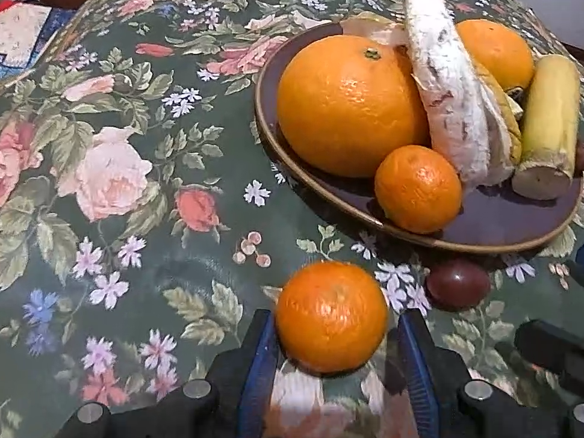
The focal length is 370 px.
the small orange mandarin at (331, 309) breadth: 1.4 inches
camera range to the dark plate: 6.5 inches
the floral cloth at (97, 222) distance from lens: 5.0 inches
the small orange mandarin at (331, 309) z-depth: 4.2 inches
